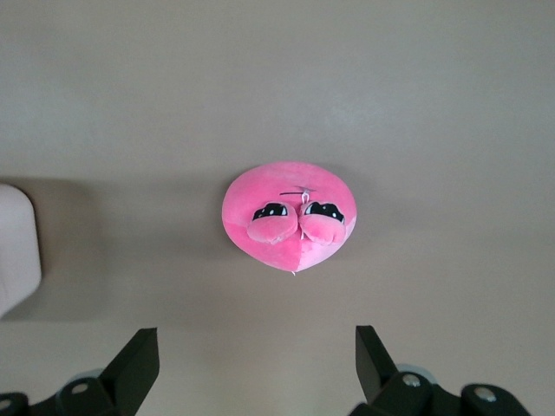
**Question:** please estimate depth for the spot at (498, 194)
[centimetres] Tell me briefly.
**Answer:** In camera coordinates, the spot at (498, 194) has a depth of 54.3 centimetres.

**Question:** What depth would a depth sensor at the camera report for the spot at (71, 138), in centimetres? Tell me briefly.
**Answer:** The camera is separated from the spot at (71, 138) by 53.5 centimetres.

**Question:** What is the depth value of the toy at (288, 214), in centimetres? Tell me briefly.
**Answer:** In camera coordinates, the toy at (288, 214) has a depth of 37.4 centimetres.

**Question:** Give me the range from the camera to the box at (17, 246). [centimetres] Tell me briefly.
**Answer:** The range from the camera to the box at (17, 246) is 50.3 centimetres.

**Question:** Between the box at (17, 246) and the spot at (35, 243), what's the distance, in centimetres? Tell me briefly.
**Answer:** The box at (17, 246) and the spot at (35, 243) sit about 4.4 centimetres from each other.

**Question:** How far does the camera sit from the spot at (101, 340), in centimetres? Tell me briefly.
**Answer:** The camera sees the spot at (101, 340) at a depth of 60.4 centimetres.

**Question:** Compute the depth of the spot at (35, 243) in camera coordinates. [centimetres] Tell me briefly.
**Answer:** Seen from the camera, the spot at (35, 243) lies at a depth of 54.7 centimetres.

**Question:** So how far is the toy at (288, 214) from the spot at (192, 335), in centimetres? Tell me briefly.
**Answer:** The Euclidean distance from the toy at (288, 214) to the spot at (192, 335) measures 35.8 centimetres.

